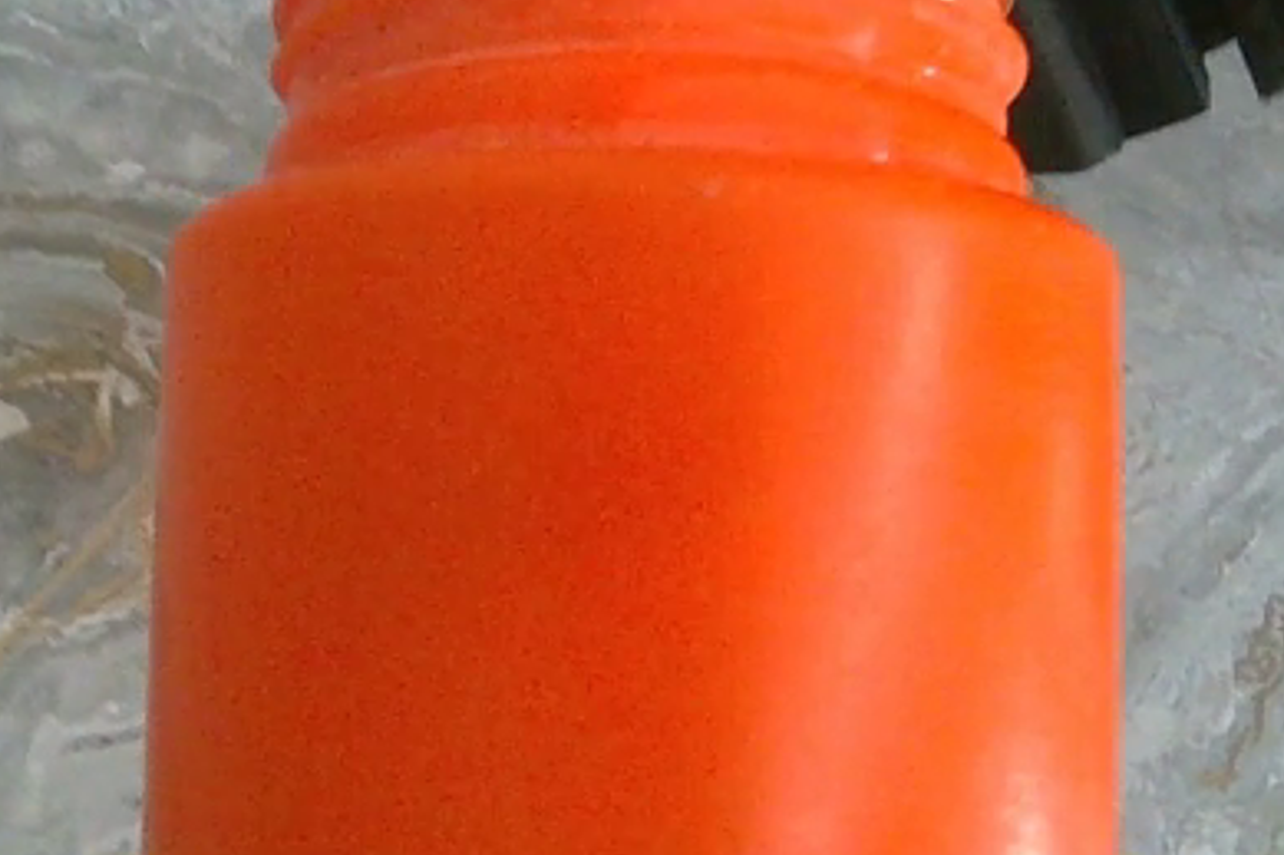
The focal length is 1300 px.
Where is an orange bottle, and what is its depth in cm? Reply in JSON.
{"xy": [632, 807], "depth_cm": 5.2}
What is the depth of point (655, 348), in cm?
5.2
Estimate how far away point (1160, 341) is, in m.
0.302
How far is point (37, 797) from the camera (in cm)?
18.8
